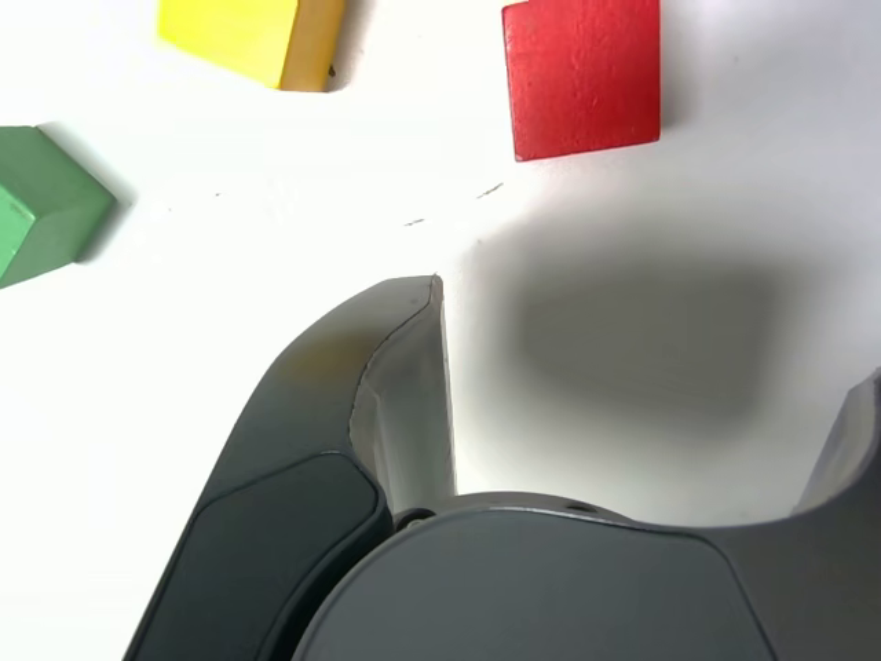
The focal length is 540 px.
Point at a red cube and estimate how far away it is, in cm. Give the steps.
Position in the image: (581, 76)
Edges: (508, 81), (660, 81)
Apparent size = 660 − 508 = 152 px
True size ≈ 4.0 cm
Depth = focal length × true size ÷ apparent size = 540 × 4.0 ÷ 152 = 14.2 cm
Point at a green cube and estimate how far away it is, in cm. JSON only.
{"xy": [46, 198], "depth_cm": 18.9}
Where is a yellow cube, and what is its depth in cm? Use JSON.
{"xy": [249, 40], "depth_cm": 15.0}
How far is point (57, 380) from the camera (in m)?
0.260
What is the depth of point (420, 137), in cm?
19.3
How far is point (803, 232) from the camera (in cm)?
18.7
